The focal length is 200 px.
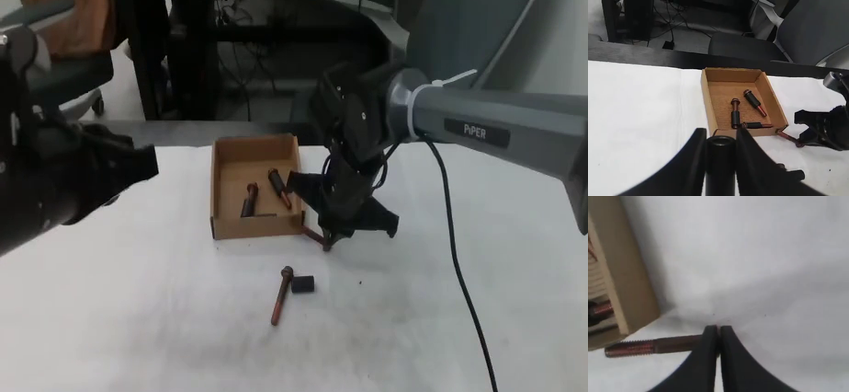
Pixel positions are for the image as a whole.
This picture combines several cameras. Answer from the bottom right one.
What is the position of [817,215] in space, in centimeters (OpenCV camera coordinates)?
(6.2, -4.4, 12.8)

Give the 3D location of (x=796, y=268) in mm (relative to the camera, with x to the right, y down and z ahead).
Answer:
(52, -11, 134)

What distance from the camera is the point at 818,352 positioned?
0.136m

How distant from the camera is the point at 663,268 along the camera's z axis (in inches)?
5.89

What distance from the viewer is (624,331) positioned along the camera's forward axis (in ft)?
0.372

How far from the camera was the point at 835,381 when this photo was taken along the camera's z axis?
13.6 centimetres

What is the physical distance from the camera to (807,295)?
5.28 inches

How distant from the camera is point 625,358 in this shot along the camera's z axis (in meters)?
0.162

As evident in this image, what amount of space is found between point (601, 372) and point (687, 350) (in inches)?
3.40

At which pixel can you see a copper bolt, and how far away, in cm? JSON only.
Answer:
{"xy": [653, 346], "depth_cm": 13.0}

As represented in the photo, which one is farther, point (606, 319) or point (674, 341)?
point (606, 319)

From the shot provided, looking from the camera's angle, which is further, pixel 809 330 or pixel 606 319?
pixel 606 319

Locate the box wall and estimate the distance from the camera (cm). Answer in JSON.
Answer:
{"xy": [628, 290], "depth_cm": 12.5}

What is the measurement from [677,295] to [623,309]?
4.2cm

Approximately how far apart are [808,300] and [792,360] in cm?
4.3

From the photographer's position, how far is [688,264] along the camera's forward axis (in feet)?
0.480

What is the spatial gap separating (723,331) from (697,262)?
0.058 m

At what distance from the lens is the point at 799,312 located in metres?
0.136
